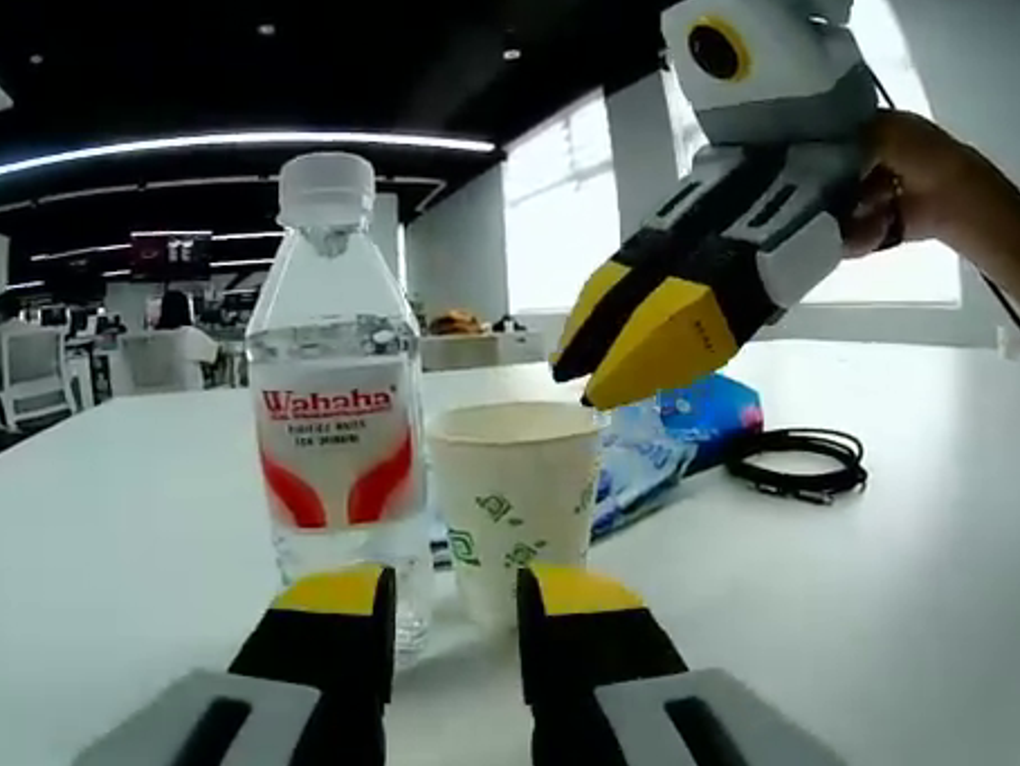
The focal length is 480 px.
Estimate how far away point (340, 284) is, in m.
0.133
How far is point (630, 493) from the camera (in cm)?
27.2
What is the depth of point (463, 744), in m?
0.105
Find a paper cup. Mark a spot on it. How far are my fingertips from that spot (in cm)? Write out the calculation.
Where the fingertips would meet: pixel (460, 527), depth ≈ 12.4 cm
Paper cup: pixel (513, 463), depth ≈ 15.4 cm
Ahead = object depth − fingertip depth = 15.4 − 12.4 = 3.0 cm
Right of the fingertips ≈ 1.7 cm
Down from the fingertips ≈ -1.1 cm
Total distance = √(ahead² + right² + down²) = √(3.0² + 1.7² + (-1.1)²) = 3.6 cm
